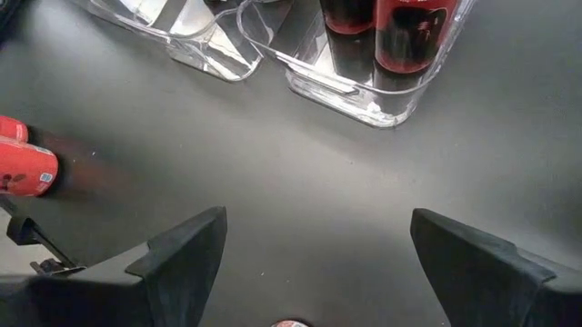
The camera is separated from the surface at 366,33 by 12.9 inches.
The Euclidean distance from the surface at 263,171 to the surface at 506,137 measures 9.5 inches.
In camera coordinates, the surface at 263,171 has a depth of 12.9 inches.
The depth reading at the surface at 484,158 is 10.9 inches.
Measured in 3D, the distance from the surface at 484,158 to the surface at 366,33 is 7.1 inches.
